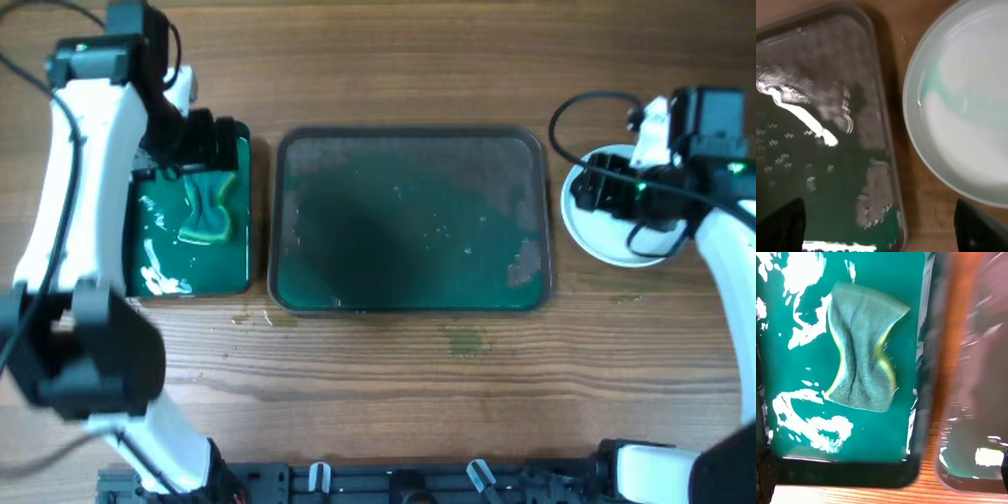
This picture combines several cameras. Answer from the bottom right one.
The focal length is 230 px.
the bent green sponge at <864, 346> depth along approach from fingertips:
13.6 cm.
gripper lateral delta to the bent green sponge at <864, 346>:
Left 2.3 cm.
